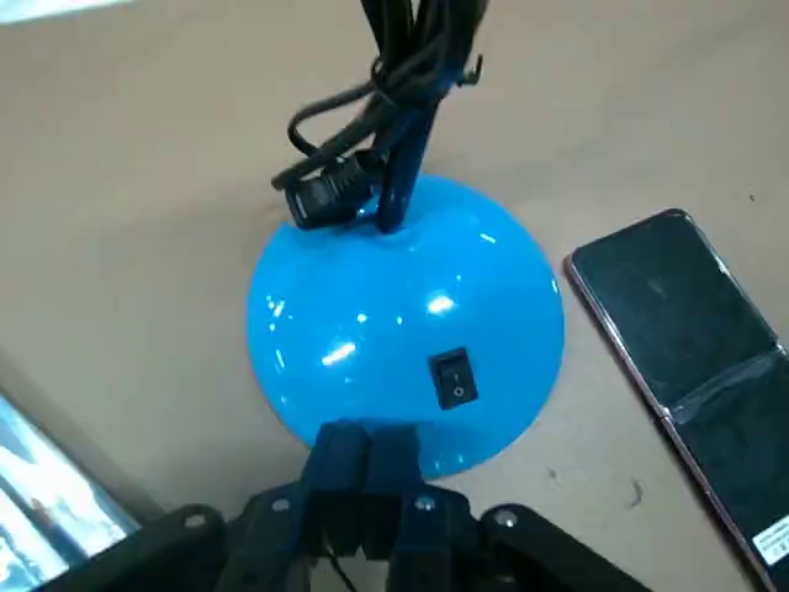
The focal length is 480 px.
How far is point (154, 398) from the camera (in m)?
0.194
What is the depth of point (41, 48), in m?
0.247
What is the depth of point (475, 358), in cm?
20.5
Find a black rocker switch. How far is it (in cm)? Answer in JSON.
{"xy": [454, 375], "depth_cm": 17.5}
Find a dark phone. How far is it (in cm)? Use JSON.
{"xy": [690, 333], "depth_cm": 22.0}
